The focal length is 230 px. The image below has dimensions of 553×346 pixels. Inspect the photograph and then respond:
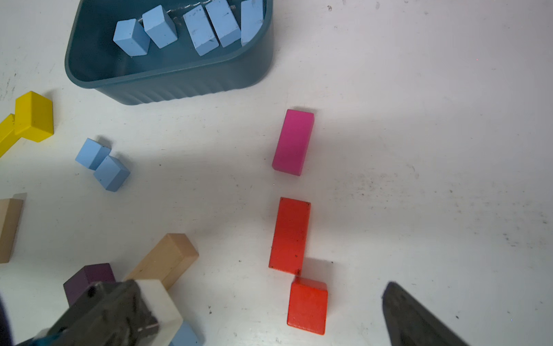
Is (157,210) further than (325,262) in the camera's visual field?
Yes

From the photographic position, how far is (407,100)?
23.9 centimetres

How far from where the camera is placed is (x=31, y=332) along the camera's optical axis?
0.247 meters

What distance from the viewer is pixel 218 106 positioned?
0.898 feet

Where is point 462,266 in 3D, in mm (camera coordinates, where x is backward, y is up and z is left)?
(-201, -71, -150)

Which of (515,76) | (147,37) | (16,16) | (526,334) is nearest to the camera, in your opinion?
(526,334)

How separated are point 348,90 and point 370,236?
14.0 centimetres

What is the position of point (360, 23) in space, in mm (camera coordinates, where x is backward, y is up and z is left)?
(-267, 161, -96)

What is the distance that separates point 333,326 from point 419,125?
0.189 meters

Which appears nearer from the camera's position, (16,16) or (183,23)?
(183,23)

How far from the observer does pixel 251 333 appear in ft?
0.699

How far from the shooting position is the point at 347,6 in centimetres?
27.5

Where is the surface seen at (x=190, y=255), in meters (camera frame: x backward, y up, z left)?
(-0.219, -0.074, 0.083)

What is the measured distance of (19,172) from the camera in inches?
11.93

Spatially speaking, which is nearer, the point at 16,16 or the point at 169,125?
the point at 169,125

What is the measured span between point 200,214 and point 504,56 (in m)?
0.335

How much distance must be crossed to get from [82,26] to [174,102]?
0.141 meters

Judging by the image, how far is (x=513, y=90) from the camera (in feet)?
0.739

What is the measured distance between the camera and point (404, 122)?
9.21 inches

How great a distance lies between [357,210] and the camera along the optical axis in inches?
8.76

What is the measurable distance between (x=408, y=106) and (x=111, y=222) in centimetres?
34.7

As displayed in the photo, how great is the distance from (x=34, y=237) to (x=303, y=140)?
0.352 m

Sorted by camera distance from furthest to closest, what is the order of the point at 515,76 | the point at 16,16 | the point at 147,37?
the point at 16,16 → the point at 147,37 → the point at 515,76
